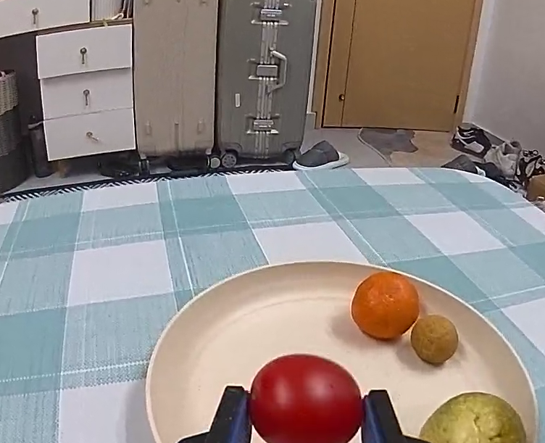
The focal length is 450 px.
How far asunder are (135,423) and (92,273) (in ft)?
0.542

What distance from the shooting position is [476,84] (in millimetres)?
2530

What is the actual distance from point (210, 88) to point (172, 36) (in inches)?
10.55

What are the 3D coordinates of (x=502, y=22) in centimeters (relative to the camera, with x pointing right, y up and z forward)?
(133.7, 125.7, 224.1)

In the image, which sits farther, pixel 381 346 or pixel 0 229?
pixel 0 229

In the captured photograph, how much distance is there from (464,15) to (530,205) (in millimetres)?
2272

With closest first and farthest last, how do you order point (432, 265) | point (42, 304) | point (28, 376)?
point (28, 376) → point (42, 304) → point (432, 265)

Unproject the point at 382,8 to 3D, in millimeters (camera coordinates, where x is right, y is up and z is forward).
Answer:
(572, 1192, 2206)

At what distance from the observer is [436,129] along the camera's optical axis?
8.709 feet

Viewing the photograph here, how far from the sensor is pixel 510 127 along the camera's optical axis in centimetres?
230.1

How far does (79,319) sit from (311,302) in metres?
0.178

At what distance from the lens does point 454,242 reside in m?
0.439

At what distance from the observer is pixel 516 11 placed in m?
2.117

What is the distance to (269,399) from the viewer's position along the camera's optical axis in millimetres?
112

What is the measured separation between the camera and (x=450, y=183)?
588 millimetres

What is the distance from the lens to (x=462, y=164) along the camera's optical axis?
219.8cm

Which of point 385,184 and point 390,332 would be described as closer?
point 390,332

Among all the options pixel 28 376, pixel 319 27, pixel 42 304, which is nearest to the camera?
pixel 28 376

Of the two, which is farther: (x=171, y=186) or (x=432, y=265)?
(x=171, y=186)

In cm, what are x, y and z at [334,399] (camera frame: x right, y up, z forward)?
(1.6, -4.7, 11.1)

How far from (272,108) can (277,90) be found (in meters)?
0.075

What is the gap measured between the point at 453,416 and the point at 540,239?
14.76 inches

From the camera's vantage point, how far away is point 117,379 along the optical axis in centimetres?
26.1
